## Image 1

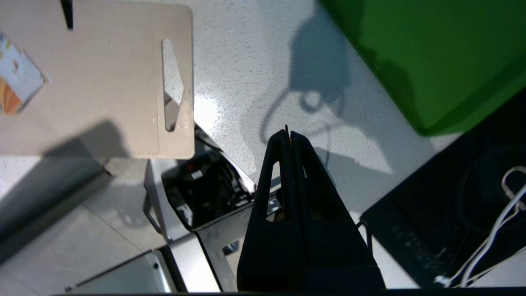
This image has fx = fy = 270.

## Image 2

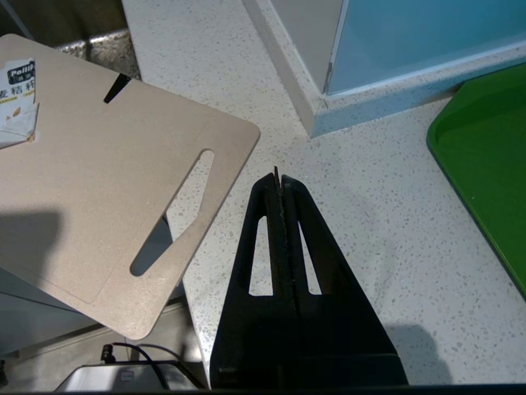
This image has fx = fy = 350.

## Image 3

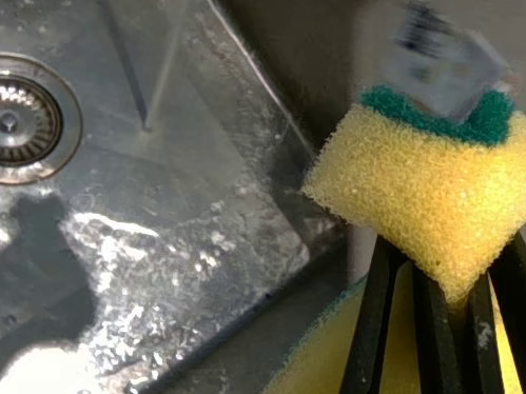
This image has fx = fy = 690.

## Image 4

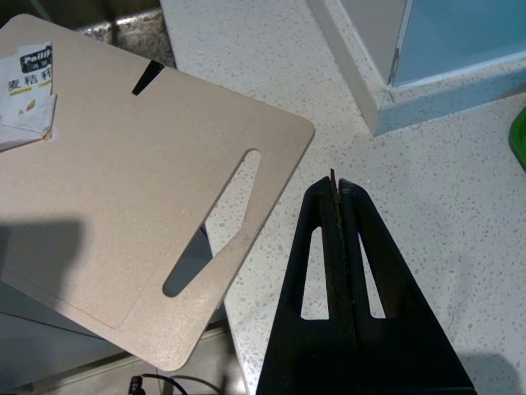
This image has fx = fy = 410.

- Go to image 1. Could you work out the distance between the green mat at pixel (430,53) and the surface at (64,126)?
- around 62.4 centimetres
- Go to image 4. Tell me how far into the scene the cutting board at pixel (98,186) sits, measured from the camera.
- around 38.1 centimetres
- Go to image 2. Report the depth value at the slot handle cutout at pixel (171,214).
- around 34.4 centimetres
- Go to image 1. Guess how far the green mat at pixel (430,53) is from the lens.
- around 42.5 centimetres
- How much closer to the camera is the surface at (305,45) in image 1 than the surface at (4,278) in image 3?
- 17.2 centimetres
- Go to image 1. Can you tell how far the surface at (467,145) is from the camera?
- around 46.8 centimetres
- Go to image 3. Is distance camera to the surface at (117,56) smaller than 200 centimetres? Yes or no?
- yes
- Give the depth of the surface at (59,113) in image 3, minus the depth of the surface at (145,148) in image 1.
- 18.5 centimetres
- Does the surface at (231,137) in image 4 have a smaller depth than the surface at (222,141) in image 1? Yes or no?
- yes
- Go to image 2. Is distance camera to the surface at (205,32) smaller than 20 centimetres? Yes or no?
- no
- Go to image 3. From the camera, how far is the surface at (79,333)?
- around 60.9 centimetres
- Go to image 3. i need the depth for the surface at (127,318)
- around 62.3 centimetres
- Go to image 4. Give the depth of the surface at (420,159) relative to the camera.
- around 35.6 centimetres
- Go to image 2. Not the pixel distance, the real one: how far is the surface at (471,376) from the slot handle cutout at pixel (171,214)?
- around 28.8 centimetres
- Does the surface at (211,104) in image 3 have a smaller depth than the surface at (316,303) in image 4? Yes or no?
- no
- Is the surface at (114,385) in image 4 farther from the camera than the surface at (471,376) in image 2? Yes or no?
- yes
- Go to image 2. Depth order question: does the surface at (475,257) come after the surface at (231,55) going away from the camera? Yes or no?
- no
